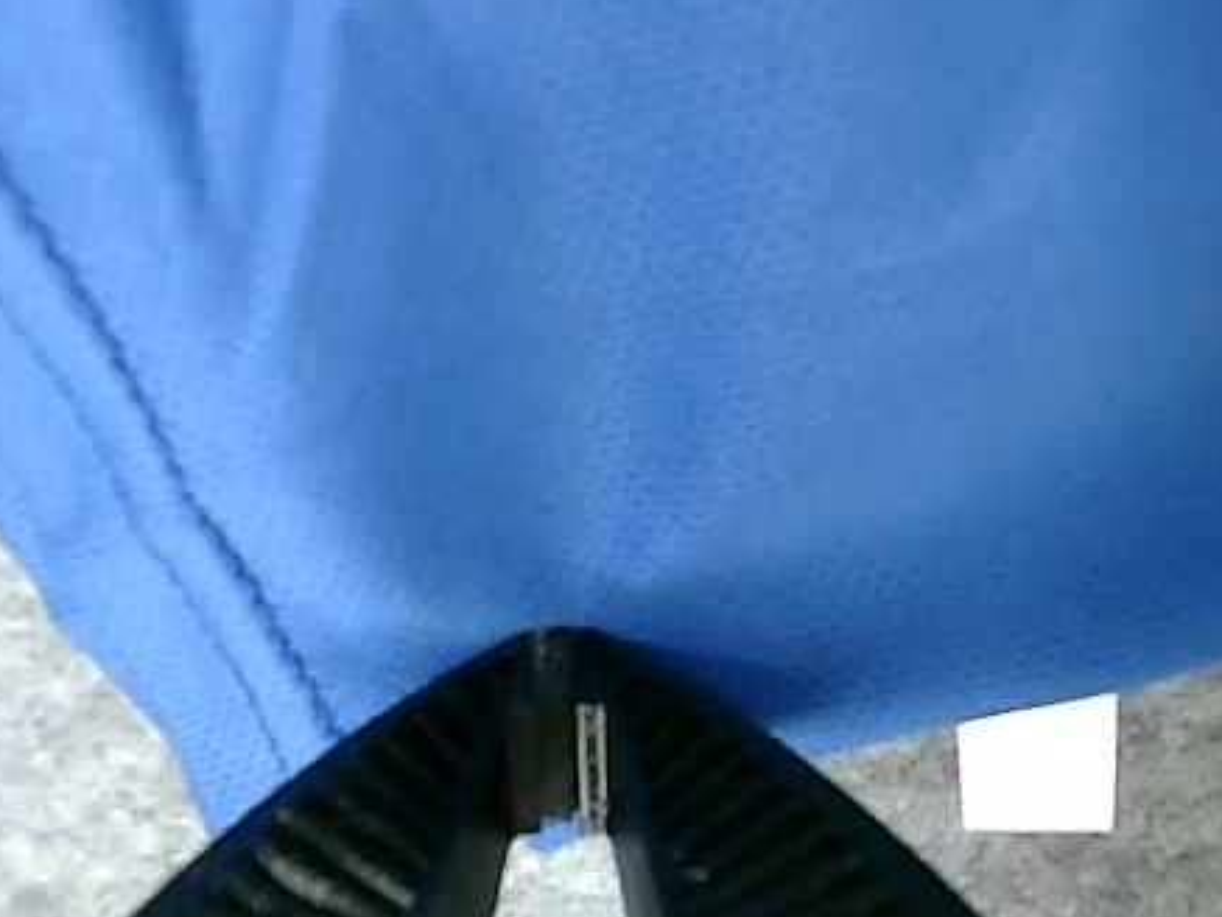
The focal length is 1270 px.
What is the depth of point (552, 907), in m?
0.14
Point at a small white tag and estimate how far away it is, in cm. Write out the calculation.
Location: (1038, 764)
Edge pixels: (960, 763), (1114, 763)
Size in the image = 1114 − 960 = 154 px
Real size ≈ 1.6 cm
Distance = focal length × real size ÷ size in the image = 1270 × 1.6 ÷ 154 = 13.2 cm
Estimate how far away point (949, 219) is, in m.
0.10
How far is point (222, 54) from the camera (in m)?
0.09
